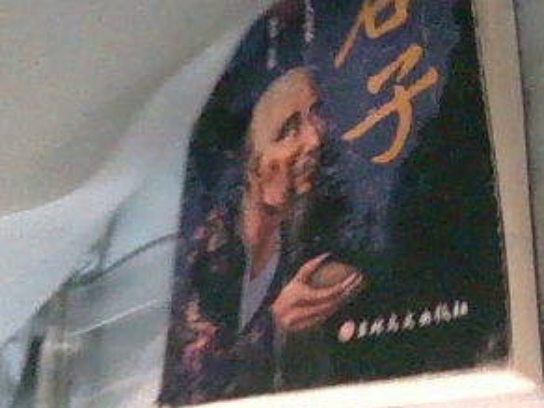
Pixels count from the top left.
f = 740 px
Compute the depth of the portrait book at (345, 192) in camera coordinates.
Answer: 0.221 metres
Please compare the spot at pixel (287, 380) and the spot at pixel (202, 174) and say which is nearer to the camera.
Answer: the spot at pixel (287, 380)
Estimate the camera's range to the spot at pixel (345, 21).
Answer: 0.245 metres
